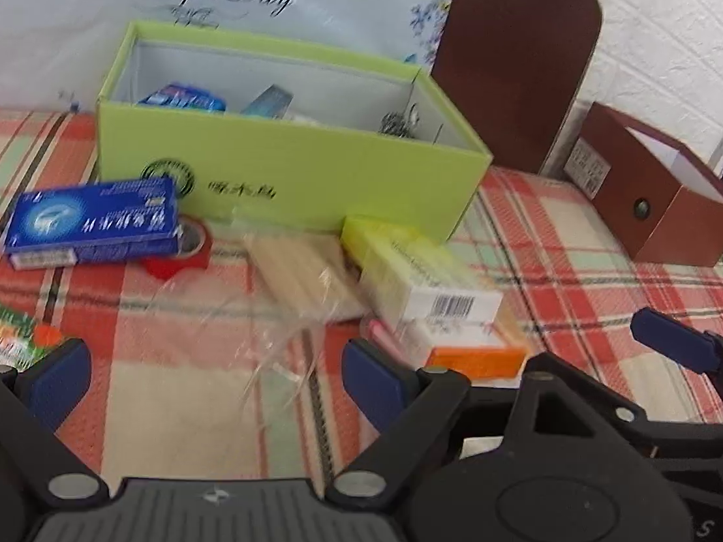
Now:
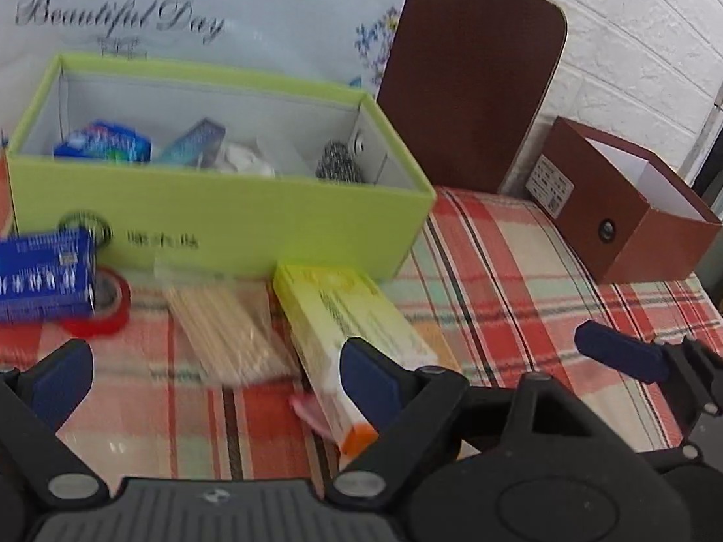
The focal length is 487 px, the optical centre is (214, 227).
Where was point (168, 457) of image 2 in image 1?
[249, 392]
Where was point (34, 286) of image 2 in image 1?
[122, 225]
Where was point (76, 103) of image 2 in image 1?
[148, 69]
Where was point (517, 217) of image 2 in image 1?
[557, 195]
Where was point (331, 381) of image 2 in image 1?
[410, 310]
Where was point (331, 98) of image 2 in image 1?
[388, 72]
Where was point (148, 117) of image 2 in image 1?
[219, 84]
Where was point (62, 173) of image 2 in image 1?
[150, 118]
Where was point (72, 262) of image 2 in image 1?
[160, 203]
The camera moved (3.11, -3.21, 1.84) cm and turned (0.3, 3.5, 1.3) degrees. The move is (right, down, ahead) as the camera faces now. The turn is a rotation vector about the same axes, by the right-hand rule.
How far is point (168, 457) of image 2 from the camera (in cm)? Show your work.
Same point in image 1: (249, 392)
Lens distortion: too large to triangulate
Depth ≈ 23.7 cm
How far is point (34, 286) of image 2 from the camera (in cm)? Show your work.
Same point in image 1: (122, 225)
Lens distortion: too large to triangulate
Depth ≈ 26.6 cm
